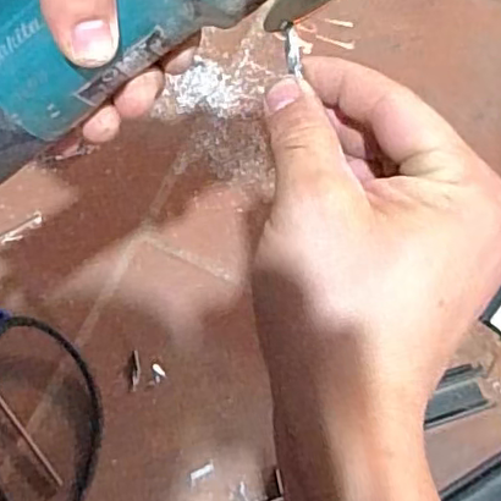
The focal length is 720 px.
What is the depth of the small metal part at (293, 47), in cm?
28.6
